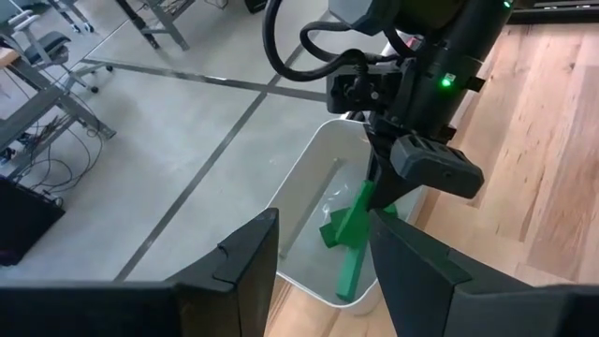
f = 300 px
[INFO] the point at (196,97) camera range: 2.62 meters.
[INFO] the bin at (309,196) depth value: 0.39 meters.
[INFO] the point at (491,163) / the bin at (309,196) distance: 0.22 meters.
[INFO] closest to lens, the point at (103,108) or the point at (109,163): The point at (109,163).
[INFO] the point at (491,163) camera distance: 0.36 meters.
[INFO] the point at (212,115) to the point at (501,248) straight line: 2.31 meters.
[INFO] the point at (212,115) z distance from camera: 2.37 meters.
